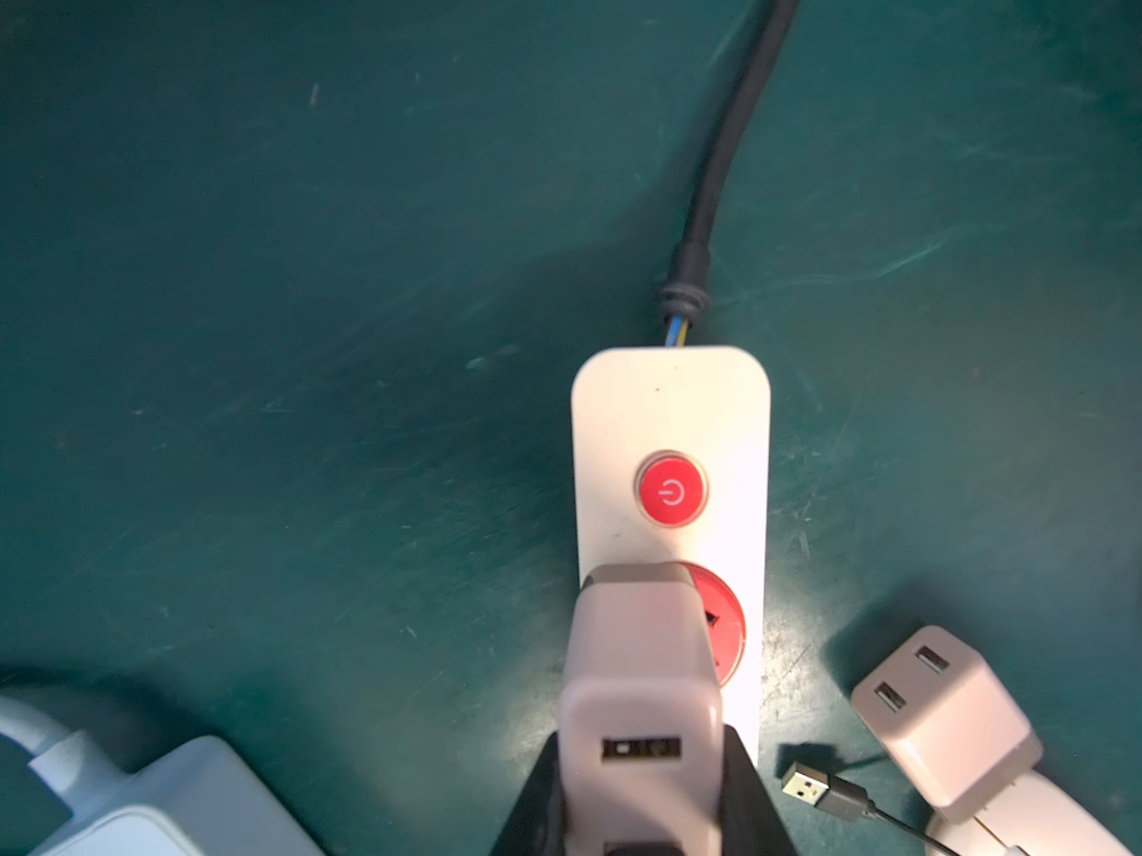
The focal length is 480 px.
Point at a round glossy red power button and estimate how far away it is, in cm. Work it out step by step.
Position in the image: (672, 487)
Opposite edges: (658, 458), (686, 524)
Apparent size = sqrt((686 - 658)**2 + (524 - 458)**2) = 72 px
Physical size ~ 1.5 cm
Depth = focal length * physical size / apparent size = 480 * 1.5 / 72 = 10.0 cm
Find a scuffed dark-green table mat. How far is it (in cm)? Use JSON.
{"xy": [260, 297], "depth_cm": 12.0}
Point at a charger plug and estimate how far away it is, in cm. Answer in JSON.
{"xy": [641, 667], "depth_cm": 7.4}
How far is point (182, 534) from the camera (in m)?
0.128
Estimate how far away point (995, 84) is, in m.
0.135
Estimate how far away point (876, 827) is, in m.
0.185
